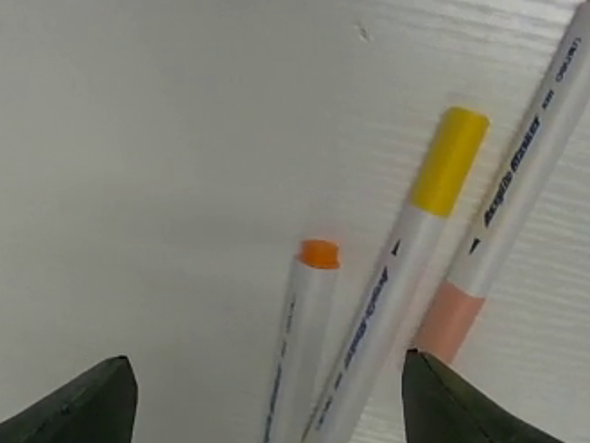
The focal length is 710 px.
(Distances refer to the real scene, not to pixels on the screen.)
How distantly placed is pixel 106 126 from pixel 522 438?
16.4 cm

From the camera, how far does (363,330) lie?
212mm

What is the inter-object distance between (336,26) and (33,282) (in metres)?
0.124

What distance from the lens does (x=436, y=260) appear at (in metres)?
0.210

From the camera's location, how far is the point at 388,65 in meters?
0.207

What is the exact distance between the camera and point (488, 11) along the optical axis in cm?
20.2

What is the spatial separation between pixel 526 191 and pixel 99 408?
0.436ft

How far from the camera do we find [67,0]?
0.216 metres

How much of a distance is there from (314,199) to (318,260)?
0.72 inches

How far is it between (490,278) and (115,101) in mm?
123

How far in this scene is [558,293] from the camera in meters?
0.208

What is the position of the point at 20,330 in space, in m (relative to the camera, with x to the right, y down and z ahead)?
(-0.090, 0.036, 0.230)

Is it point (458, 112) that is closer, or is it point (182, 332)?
point (458, 112)

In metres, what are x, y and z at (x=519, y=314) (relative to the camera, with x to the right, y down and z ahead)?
(0.067, 0.028, 0.210)

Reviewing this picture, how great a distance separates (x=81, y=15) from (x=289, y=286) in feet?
0.335

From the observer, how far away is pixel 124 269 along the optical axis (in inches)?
8.79

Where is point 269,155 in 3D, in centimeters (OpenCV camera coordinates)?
(-0.8, -1.9, 21.4)

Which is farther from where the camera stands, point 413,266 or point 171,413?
point 171,413

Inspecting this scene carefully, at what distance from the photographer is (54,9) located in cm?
21.6

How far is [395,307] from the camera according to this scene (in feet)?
0.684

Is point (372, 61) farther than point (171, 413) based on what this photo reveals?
No
